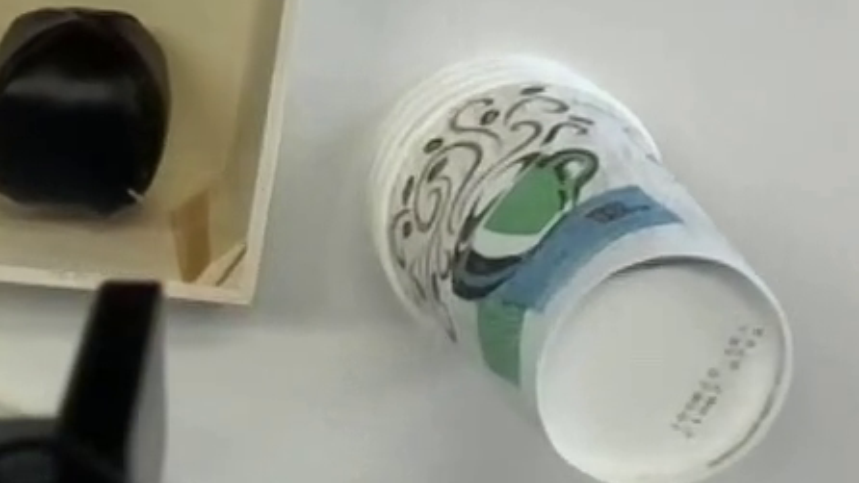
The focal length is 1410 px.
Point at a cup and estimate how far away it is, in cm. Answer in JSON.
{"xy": [565, 266], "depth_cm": 31.8}
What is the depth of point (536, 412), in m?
0.320
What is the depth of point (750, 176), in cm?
45.8
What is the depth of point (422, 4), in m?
0.430
